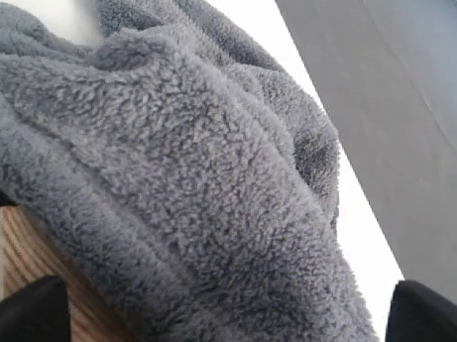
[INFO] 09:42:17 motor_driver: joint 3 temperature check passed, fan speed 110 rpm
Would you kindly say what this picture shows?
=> A fluffy grey cloth, like a towel, lies draped in loose folds across a white surface, with dark gripper tips at the lower corners.
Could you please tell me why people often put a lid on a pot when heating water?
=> A lid traps heat, so the water boils faster and uses less energy.
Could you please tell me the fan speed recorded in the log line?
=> 110 rpm
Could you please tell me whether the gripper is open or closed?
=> It looks open.
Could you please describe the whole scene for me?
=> A soft, grey, towel-like cloth lies in folds across the middle of the view, partly over a white surface. A brown, ribbed or wood-like surface shows at the lower left, and a plain grey area fills the upper right. Two dark, blurry gripper tips are visible at the bottom corners.
Suppose you drive the end effector forward by 3 inches. Would you still come up short of the towel at (x=185, y=182)?
=> no
In gripper terms, how much left/right and up/down until the tool tip points at the towel at (x=185, y=182), in inches? Count right and down as positive.
=> -0.5, -1.1
